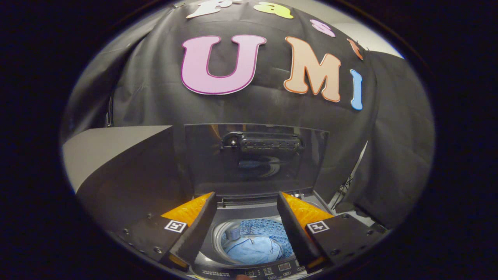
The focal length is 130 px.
depth of the thin stand leg at (344,186) (mm): 775
farther target (the spot at (335,72), the spot at (335,146)): spot at (335,146)
farther object (the spot at (335,84) | the spot at (219,57)): spot at (335,84)
measured distance the thin stand leg at (344,186) to the spot at (266,94) (mm): 982
